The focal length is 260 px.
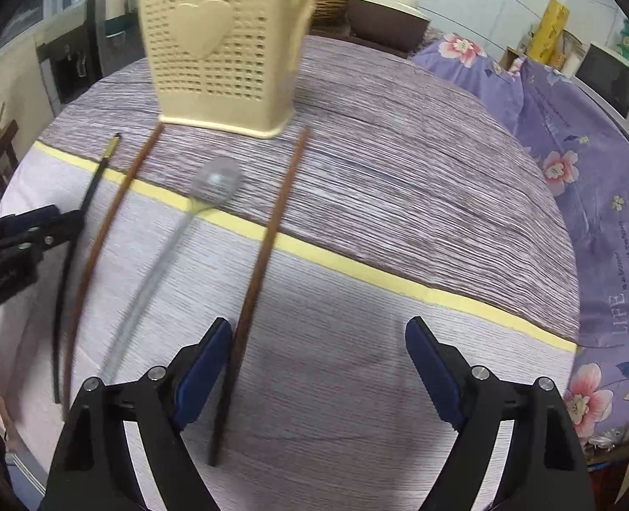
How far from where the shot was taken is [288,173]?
0.180 m

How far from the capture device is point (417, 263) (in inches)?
6.12

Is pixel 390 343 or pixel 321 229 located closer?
pixel 390 343

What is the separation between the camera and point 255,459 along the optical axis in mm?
89

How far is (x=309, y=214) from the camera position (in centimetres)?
16.4

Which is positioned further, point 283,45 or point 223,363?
point 283,45

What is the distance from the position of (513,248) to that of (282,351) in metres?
0.201

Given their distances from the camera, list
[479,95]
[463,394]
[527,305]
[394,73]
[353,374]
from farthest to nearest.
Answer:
[479,95] → [394,73] → [527,305] → [353,374] → [463,394]

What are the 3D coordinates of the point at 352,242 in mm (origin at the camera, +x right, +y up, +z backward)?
(23, 8, -157)

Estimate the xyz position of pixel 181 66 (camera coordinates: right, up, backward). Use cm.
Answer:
(-11.1, 15.4, -14.8)

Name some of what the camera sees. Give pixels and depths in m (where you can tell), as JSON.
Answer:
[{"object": "spoon", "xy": [193, 216], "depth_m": 0.151}, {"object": "floral purple cloth", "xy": [591, 191]}]

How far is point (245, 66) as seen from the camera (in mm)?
145

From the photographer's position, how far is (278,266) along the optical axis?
0.467 feet

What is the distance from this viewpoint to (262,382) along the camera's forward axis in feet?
0.360

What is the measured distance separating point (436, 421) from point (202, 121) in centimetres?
28.4

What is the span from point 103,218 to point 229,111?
0.432 ft

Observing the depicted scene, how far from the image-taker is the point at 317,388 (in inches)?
4.40

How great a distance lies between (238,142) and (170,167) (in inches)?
2.36
